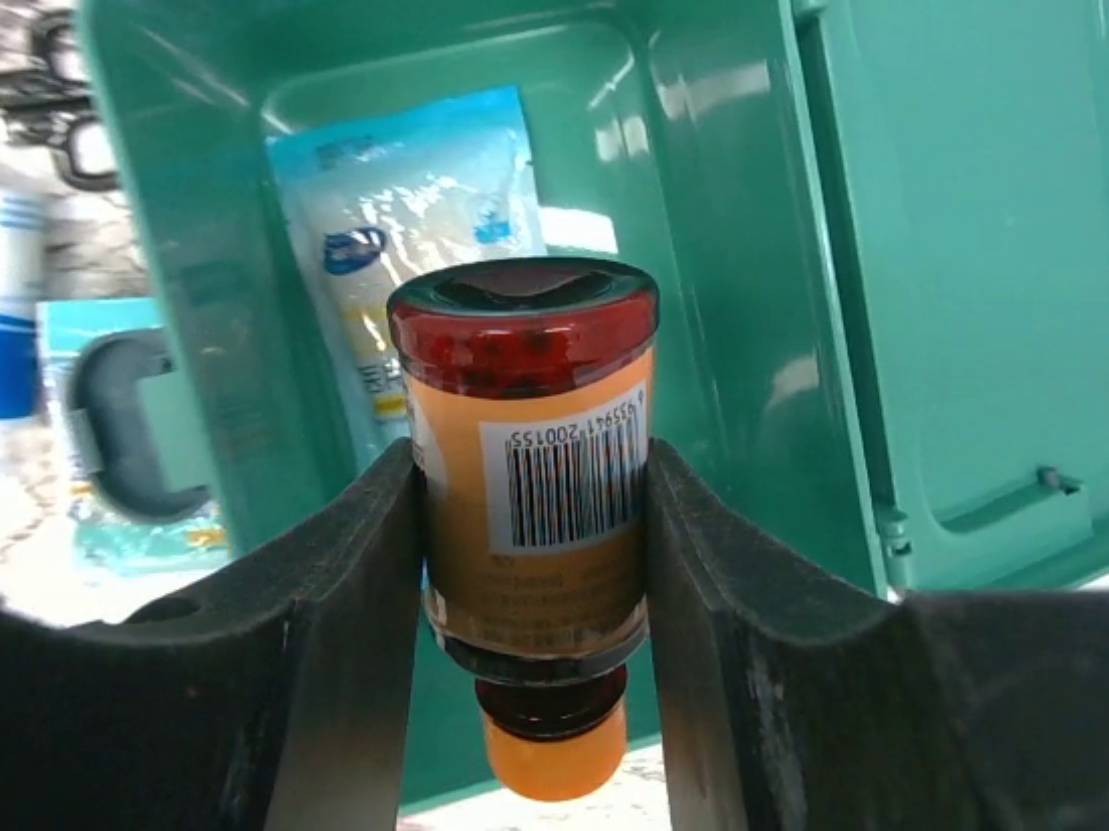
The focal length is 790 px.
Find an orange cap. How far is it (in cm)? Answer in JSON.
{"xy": [568, 769], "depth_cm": 14.7}
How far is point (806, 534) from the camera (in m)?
0.247
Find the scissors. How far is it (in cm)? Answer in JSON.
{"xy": [45, 105], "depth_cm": 27.6}
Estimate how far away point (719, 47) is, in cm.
22.7
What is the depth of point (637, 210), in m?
0.311
